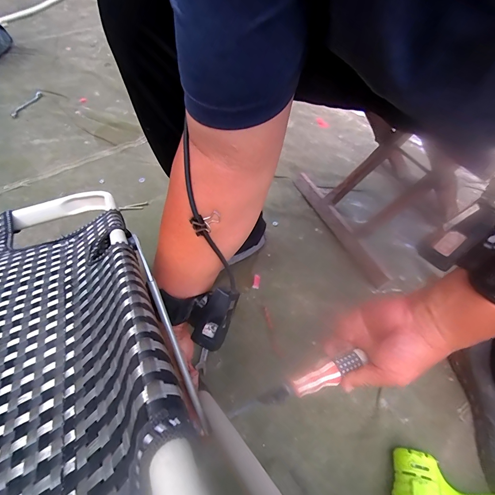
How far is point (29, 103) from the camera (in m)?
0.948
